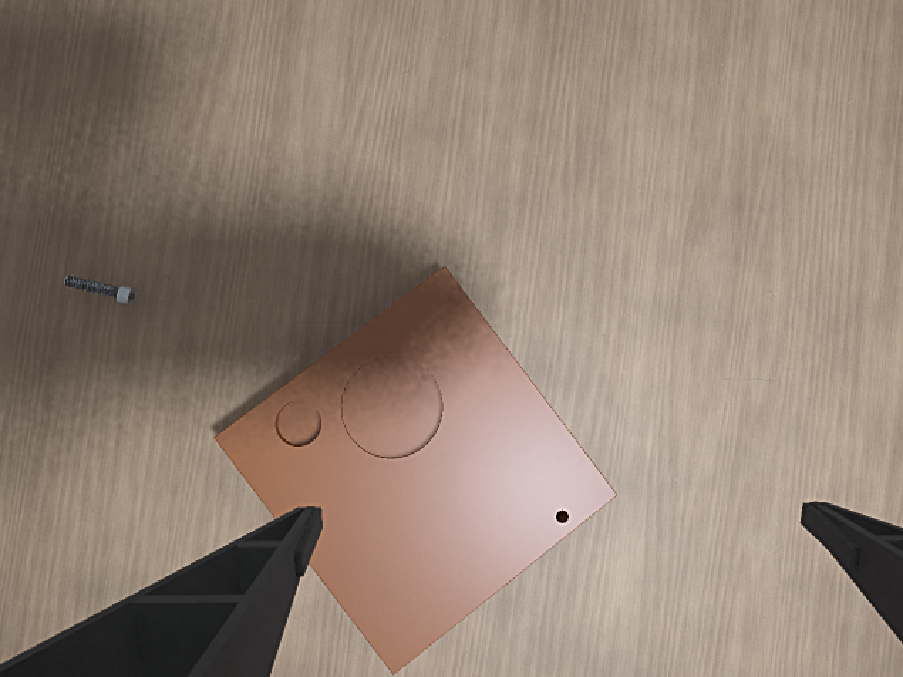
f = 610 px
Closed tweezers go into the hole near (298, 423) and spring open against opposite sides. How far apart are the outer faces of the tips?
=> roughly 0.9 inches
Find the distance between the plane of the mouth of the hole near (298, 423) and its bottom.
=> roughly 0.2 inches
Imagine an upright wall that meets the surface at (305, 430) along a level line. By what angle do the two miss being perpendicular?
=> roughly 0 deg
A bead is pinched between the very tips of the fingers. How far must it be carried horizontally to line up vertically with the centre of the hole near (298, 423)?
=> roughly 3.3 inches
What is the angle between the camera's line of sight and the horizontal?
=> roughly 86 deg
